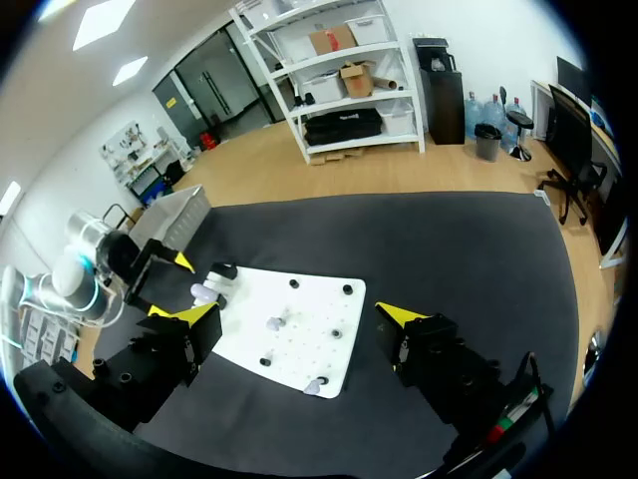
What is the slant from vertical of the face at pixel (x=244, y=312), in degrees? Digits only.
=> 90
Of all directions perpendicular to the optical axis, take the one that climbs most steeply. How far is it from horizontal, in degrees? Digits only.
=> 43
